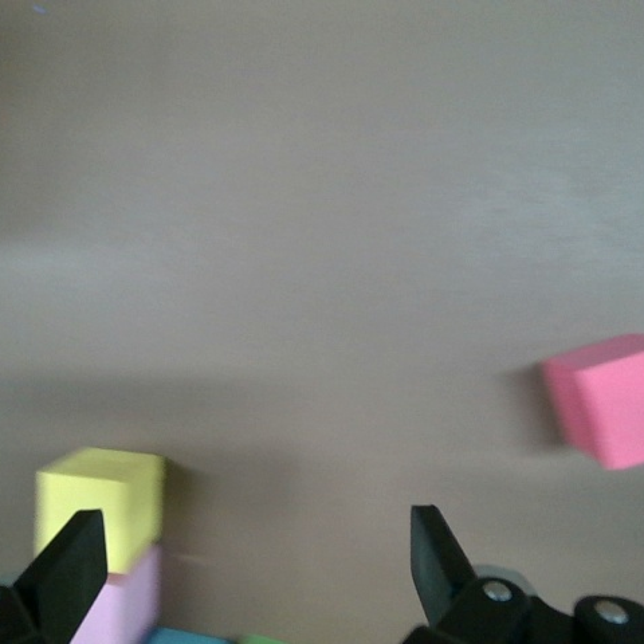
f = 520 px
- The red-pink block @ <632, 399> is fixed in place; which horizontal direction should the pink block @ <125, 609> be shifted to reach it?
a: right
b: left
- a
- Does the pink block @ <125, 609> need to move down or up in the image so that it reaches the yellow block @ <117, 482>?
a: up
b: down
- a
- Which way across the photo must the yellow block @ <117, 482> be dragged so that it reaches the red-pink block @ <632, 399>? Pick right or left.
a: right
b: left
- a
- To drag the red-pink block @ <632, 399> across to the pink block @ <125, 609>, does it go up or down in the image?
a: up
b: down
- b
